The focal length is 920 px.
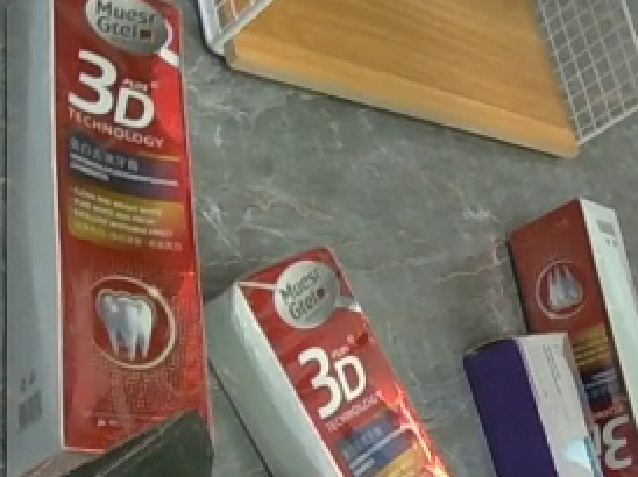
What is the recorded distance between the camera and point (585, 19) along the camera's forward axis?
74.7 centimetres

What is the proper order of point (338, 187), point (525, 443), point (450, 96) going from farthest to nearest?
point (450, 96), point (338, 187), point (525, 443)

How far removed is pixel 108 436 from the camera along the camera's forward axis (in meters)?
0.302

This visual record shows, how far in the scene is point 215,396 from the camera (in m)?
0.383

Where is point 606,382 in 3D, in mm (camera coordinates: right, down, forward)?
(160, 80, 488)

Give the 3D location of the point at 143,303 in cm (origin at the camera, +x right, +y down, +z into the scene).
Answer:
(-6.1, 2.4, 33.6)

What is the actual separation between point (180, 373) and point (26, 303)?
55 mm

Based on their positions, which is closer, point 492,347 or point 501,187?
point 492,347

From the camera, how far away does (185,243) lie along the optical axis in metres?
0.359

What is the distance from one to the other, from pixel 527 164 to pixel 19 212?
0.366m

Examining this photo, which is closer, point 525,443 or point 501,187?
point 525,443

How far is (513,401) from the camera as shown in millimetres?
460

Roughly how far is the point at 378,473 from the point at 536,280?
0.209m

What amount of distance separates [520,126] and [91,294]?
13.93 inches

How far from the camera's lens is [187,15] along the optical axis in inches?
18.34

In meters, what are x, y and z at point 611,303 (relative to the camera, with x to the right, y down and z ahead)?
(0.166, 0.036, 0.501)

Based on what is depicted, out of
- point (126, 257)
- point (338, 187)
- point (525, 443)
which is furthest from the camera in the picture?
point (338, 187)

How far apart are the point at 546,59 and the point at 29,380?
465 mm

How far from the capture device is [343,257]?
465 mm

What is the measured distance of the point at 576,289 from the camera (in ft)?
1.684

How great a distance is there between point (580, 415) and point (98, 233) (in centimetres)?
26.8

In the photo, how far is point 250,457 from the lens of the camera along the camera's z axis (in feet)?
1.251

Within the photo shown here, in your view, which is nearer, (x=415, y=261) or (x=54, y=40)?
(x=54, y=40)
